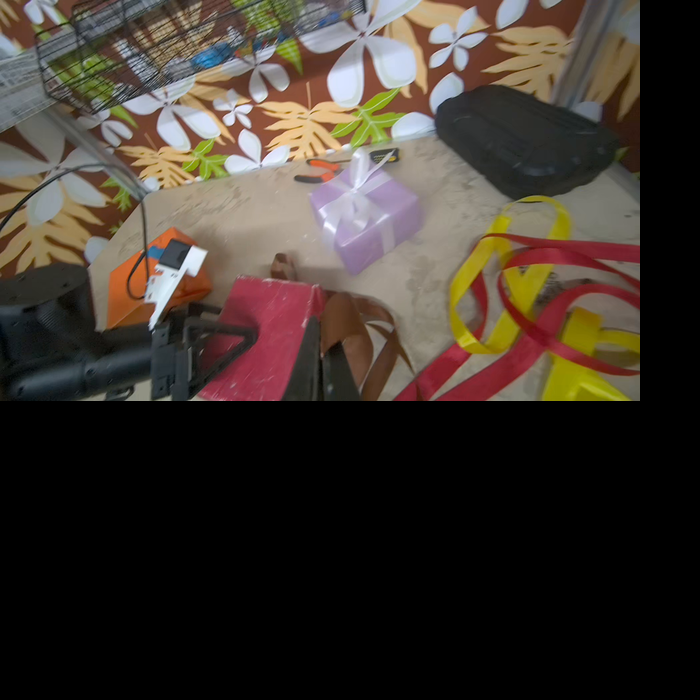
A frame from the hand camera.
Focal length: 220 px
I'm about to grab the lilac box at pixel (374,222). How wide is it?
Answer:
Approx. 13.6 centimeters.
